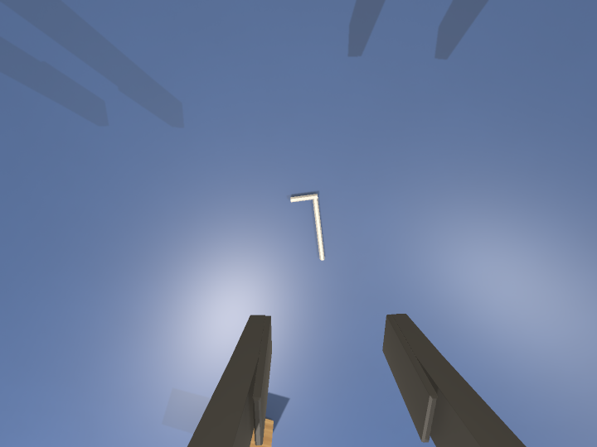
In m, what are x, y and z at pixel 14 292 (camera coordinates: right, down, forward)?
(-0.196, 0.048, 0.189)

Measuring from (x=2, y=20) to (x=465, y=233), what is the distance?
0.281 meters

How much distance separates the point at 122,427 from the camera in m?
0.231

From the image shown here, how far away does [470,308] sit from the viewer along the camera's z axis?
0.633 feet

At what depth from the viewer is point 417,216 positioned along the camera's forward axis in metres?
0.171

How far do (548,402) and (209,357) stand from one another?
0.896 ft

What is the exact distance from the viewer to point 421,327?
0.650 ft

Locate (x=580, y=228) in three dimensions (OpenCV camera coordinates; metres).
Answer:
(0.179, 0.003, 0.174)

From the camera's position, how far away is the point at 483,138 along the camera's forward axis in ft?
0.514

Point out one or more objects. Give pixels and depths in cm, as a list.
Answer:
- hex key [317, 219]: 16.9 cm

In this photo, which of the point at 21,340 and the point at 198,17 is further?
the point at 21,340

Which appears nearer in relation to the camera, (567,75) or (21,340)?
(567,75)

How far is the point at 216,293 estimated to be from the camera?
0.189 m

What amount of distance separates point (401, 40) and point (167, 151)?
0.460 feet

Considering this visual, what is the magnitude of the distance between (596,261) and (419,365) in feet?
0.688

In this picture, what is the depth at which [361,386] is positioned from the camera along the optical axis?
0.710ft

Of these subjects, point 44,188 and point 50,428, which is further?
point 50,428

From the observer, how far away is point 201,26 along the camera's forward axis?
0.457ft
